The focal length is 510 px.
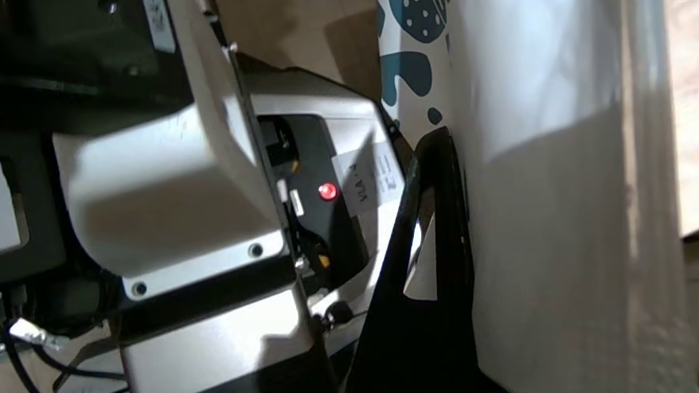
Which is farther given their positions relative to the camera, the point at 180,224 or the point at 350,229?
the point at 350,229

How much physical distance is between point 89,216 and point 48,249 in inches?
7.99

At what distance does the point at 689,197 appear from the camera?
0.296m

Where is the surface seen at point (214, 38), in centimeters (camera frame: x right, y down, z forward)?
(-10.1, -12.0, 39.5)

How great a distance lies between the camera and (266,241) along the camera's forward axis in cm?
45.1

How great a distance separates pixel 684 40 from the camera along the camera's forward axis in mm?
312

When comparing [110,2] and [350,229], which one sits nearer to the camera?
[110,2]

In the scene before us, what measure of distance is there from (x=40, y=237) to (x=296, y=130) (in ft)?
1.565

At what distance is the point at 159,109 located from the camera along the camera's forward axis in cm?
21.9

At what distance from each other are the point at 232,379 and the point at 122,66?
0.950ft

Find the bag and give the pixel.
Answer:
(554,114)

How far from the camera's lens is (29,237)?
1.399 feet

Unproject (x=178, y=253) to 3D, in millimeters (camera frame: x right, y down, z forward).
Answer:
(-128, 42, 412)

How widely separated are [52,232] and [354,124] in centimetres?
50.6

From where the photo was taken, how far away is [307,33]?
45.62 inches

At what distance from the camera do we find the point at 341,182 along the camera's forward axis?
83.6 cm

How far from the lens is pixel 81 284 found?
44.9 cm

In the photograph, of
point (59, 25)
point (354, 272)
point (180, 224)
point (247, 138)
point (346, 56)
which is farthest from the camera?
point (346, 56)
